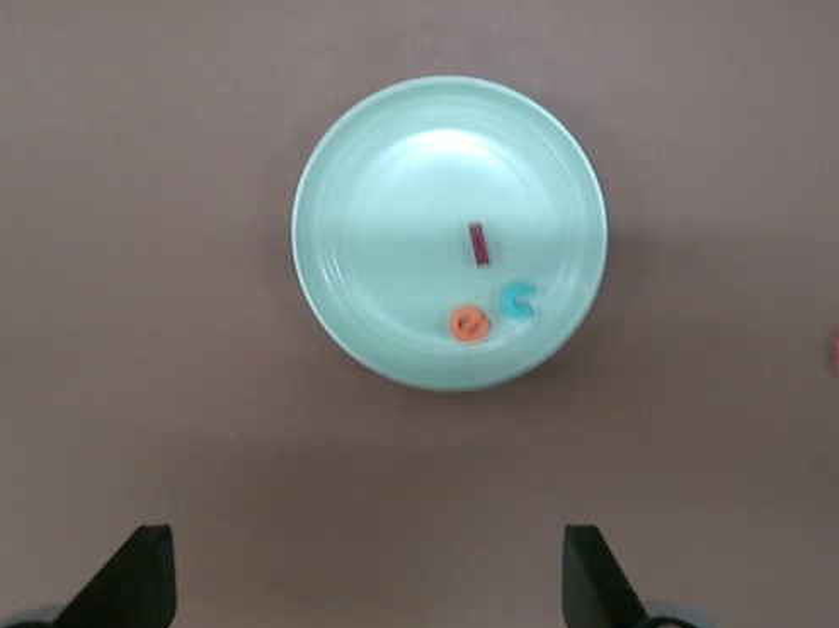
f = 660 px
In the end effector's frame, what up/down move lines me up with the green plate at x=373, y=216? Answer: 8.6 centimeters up
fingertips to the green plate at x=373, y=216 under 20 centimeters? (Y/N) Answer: N
